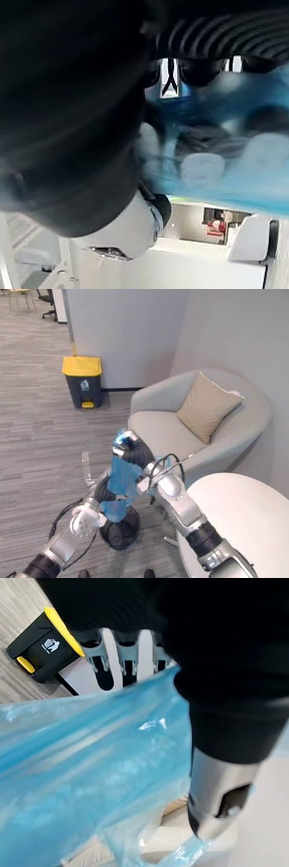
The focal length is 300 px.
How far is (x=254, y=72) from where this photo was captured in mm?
84

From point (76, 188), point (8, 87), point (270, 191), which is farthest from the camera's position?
point (270, 191)

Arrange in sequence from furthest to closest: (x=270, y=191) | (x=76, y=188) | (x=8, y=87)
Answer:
1. (x=270, y=191)
2. (x=76, y=188)
3. (x=8, y=87)

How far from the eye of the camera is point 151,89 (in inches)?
3.66

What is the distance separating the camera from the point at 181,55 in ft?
0.235

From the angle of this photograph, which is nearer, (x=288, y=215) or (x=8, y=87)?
(x=8, y=87)

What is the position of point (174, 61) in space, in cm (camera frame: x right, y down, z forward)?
(0.8, -2.2, 8.2)

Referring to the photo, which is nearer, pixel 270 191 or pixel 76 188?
pixel 76 188

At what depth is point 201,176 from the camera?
0.305 ft

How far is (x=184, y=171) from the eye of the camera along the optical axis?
0.093m

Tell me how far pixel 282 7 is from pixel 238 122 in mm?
32

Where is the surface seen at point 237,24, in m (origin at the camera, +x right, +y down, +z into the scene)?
(0.019, -0.025, 0.063)

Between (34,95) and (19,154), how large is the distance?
12 mm

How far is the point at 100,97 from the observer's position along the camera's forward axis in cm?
5.6

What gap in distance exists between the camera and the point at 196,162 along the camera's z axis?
9.0 cm

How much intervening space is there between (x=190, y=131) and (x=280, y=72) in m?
0.030

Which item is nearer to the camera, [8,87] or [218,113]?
[8,87]

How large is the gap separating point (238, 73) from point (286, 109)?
1.7 centimetres

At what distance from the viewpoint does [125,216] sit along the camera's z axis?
90 mm

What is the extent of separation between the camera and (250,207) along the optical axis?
96mm

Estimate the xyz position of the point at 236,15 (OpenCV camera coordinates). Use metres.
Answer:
(0.018, -0.026, 0.061)

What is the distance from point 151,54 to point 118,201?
4.0 centimetres

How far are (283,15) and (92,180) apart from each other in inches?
2.12
